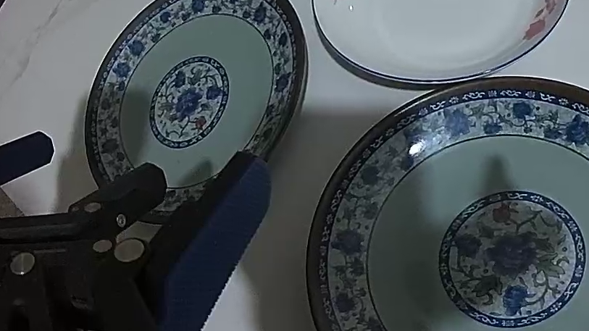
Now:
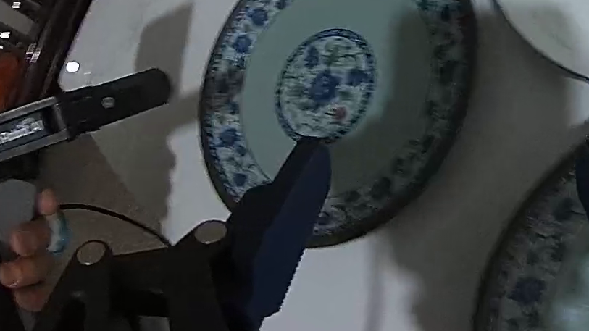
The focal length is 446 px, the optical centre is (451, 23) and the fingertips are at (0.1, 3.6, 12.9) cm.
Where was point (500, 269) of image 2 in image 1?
[324, 223]
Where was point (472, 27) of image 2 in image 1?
[301, 48]
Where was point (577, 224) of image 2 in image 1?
[383, 188]
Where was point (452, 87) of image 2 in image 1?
[285, 92]
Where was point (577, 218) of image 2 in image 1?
[383, 183]
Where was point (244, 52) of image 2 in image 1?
[124, 76]
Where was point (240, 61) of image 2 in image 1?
[121, 84]
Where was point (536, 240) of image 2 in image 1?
[351, 199]
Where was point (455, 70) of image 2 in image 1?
[287, 80]
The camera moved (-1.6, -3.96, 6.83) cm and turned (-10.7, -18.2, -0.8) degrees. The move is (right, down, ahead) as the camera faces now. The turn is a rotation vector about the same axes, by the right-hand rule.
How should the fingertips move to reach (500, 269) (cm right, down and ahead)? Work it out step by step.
Same point in image 1: (324, 223)
Lens distortion: large, but it mostly cancels out here
With the camera's turn undone = (324, 223) rotated by (10.7, 18.2, 0.8) degrees = (471, 123)
Shift in y = 123 - 269 = -146 px
Pixels from centre = 123 - 23 = 100 px
Depth = (focal length * move down - pixels from centre * move ahead) / shift = (446 * (-3.96) - 100 * 6.83) / (-146) = (-1766.16 - 683) / (-146) = -2449.16 / (-146) = 16.8 cm
Right of the camera: about 2.1 cm
Down from the camera: about 10.4 cm
Offset = (right, down, depth) - fingertips = (2.1, 10.4, 16.8) - (0.1, 3.6, 12.9) = (2.0, 6.8, 3.9) cm
If I closed now, would that point be between the fingertips? no
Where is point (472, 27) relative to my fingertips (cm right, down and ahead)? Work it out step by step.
Same point in image 1: (301, 48)
Lens distortion: small
With the camera's turn undone = (301, 48) rotated by (10.7, 18.2, 0.8) degrees = (448, -37)
Shift in y = -37 - 27 = -64 px
Pixels from centre = -37 - 23 = -60 px
Depth = (focal length * move down - pixels from centre * move ahead) / shift = (446 * (-3.96) - (-60) * 6.83) / (-64) = (-1766.16 - (-409.8)) / (-64) = -1356.36 / (-64) = 21.2 cm
Right of the camera = (x - centre x) * depth / focal length = (472 - 451) * 21.2 / 446 = 1.0 cm
Down from the camera = (y - centre y) * depth / focal length = (27 - 23) * 21.2 / 446 = 0.2 cm
Offset = (right, down, depth) - fingertips = (1.0, 0.2, 21.2) - (0.1, 3.6, 12.9) = (0.9, -3.4, 8.3) cm
If I closed now, would that point be between the fingertips? no
